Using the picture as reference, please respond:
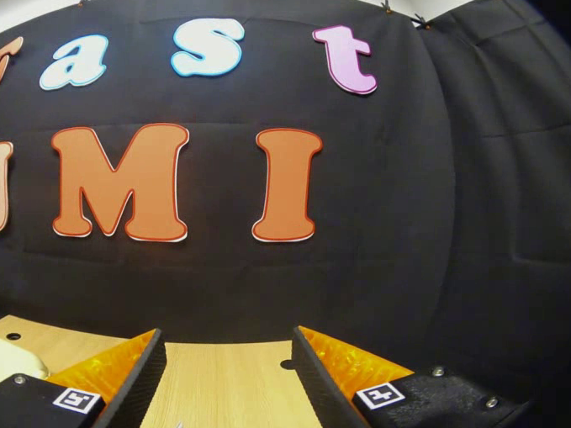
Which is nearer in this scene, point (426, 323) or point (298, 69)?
point (298, 69)

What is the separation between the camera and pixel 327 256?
69.8cm

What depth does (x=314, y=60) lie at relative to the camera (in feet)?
2.039

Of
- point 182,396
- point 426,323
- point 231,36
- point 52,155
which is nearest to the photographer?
point 182,396

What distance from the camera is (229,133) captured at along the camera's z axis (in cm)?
58.6

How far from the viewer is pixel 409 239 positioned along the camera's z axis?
71.9 centimetres

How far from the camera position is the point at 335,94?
0.647m

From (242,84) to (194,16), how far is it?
11.74 inches

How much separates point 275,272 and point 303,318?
0.189 meters

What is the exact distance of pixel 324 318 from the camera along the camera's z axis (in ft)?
2.407

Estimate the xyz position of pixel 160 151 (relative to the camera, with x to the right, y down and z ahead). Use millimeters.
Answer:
(-275, -162, 546)

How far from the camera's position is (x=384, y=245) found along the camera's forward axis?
2.395 ft

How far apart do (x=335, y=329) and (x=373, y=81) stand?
82.4cm

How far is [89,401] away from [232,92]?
662 millimetres

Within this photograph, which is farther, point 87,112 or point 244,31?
point 244,31

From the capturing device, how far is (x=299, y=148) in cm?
63.5

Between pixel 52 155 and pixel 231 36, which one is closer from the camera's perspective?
pixel 52 155

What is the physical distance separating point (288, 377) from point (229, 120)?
2.289 feet

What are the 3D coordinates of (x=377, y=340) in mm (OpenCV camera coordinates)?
(321, 451, 756)

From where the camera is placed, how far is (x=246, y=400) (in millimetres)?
441

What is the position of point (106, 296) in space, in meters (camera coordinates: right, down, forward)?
(-0.460, 0.256, 0.573)

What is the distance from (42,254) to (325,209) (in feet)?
2.531

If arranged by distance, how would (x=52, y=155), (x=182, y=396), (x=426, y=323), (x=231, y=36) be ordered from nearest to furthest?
(x=182, y=396)
(x=52, y=155)
(x=231, y=36)
(x=426, y=323)
